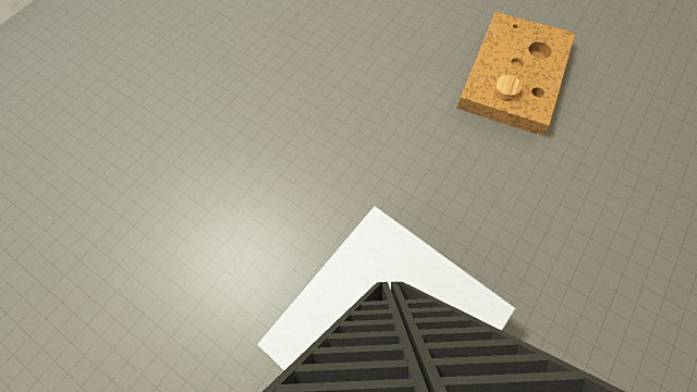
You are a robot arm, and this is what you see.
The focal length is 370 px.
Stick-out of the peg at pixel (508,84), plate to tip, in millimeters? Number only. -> 8
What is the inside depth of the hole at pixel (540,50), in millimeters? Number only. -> 11
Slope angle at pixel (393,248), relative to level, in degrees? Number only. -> 0
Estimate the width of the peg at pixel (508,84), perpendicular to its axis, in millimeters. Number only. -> 21
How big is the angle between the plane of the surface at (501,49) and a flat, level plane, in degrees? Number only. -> 0
